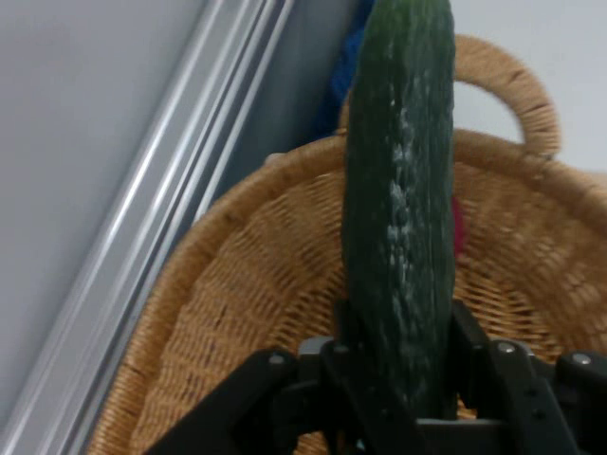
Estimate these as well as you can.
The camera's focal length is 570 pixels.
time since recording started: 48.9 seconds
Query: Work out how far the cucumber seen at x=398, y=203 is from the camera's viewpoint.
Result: 0.151 m.
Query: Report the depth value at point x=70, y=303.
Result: 0.340 m.
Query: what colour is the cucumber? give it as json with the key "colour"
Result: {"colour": "dark green"}
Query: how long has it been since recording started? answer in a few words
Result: 48.9 seconds
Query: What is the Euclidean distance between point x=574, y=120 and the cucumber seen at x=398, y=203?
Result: 0.289 m.
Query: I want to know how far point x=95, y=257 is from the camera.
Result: 0.347 m.
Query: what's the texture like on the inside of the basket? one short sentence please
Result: it has a woven, wicker-like texture.
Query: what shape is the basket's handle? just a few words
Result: a curved arch
